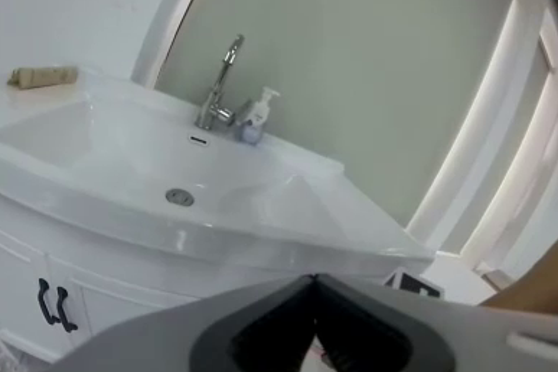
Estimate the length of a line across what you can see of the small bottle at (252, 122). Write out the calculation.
Physical size ≈ 16.4 cm
Opposite edges: (244, 142), (266, 89)
Size in the image = √((266 − 244)² + (142 − 89)²) = 57 px
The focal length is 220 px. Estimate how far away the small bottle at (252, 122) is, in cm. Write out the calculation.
Distance = focal length × physical size ÷ size in the image = 220 × 16.4 ÷ 57 = 63.3 cm
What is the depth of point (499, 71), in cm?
104.8
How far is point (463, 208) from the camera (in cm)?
122.4
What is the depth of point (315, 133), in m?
0.905
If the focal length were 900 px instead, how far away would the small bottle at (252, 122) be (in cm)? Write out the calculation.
Distance = focal length × physical size ÷ size in the image = 900 × 16.4 ÷ 57 = 258.9 cm
